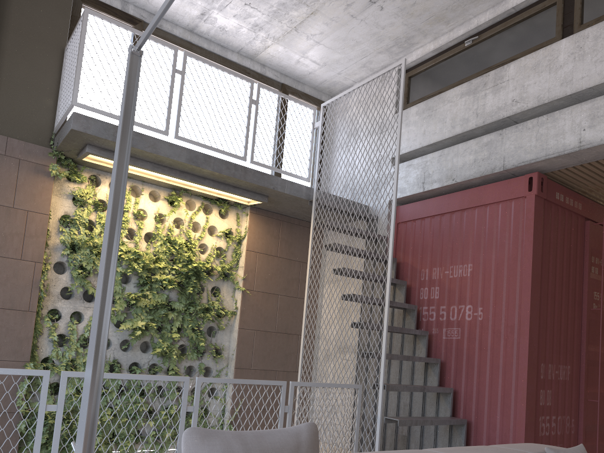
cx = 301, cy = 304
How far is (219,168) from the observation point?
552 centimetres

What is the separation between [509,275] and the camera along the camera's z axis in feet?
16.9

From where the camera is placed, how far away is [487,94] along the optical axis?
5.47m

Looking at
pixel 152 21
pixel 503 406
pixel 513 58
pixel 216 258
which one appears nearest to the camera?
pixel 152 21

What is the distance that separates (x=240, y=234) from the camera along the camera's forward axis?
678 centimetres

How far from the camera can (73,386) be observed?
18.1ft

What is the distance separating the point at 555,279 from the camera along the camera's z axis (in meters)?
5.22

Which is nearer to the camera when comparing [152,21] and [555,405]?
[152,21]

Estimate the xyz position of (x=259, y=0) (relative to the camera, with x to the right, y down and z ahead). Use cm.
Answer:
(-48, -339, 577)

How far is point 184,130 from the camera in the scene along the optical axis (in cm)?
639

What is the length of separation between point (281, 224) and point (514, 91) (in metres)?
3.16

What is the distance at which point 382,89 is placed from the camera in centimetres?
686

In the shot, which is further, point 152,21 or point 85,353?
point 85,353

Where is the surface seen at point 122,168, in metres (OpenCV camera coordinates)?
(-0.90, -0.68, 2.58)

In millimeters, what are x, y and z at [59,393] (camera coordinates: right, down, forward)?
(-1598, 589, 3413)

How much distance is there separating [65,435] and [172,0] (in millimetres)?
4328

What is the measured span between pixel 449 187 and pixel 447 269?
0.93 metres

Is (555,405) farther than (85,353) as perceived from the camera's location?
No

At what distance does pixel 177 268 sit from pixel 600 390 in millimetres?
4955

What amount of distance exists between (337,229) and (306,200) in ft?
1.67

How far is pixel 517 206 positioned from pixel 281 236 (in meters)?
3.01

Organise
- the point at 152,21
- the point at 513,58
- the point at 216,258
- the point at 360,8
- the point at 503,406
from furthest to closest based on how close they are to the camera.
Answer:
the point at 216,258 > the point at 360,8 > the point at 513,58 > the point at 503,406 > the point at 152,21

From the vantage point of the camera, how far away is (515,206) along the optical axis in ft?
17.0
